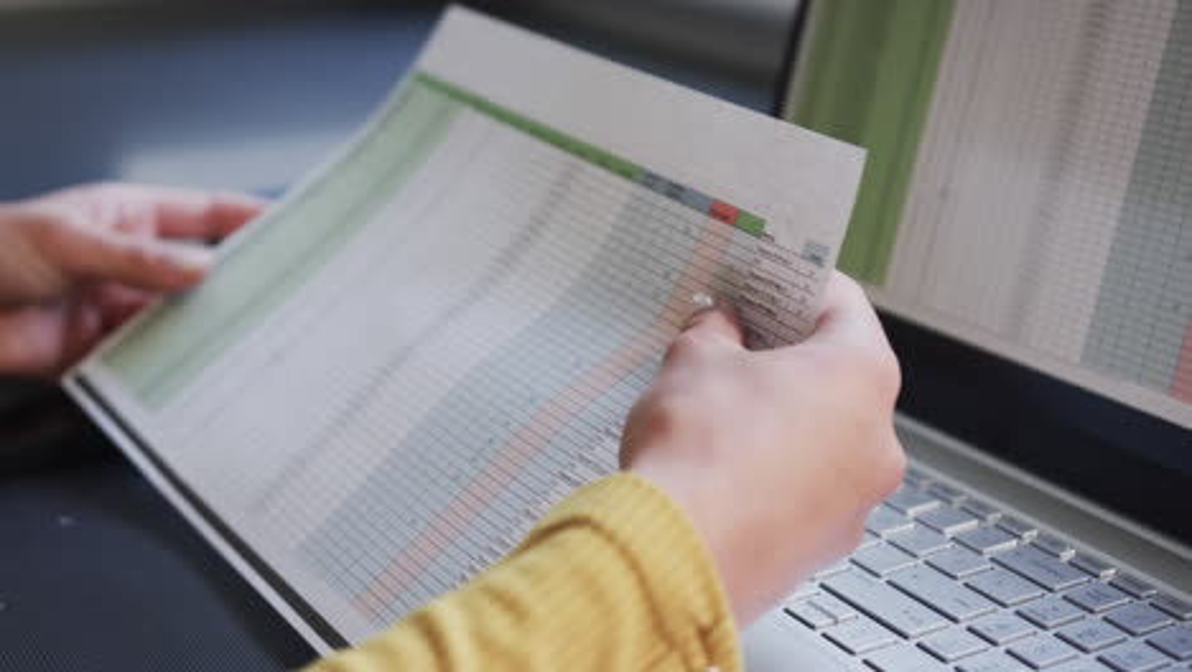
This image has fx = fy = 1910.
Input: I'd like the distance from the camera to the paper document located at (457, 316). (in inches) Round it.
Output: Approx. 28 inches.
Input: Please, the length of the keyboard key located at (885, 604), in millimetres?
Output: Approx. 40 millimetres.
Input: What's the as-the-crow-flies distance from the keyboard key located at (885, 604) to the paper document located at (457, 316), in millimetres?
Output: Approx. 190 millimetres.
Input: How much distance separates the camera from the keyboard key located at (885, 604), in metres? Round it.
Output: Approx. 0.62 metres.
